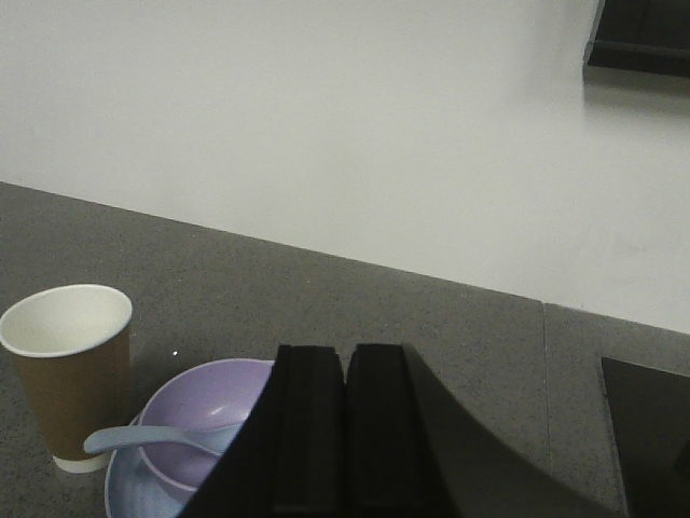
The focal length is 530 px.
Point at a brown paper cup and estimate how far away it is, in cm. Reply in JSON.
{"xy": [68, 367], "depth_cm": 36.7}
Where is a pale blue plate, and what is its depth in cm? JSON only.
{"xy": [123, 486], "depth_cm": 39.8}
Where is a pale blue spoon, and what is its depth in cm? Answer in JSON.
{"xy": [141, 438], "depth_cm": 37.4}
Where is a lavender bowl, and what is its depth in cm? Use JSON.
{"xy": [199, 409], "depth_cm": 45.7}
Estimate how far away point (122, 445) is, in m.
0.364
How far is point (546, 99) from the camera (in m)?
0.612
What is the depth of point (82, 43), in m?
0.768
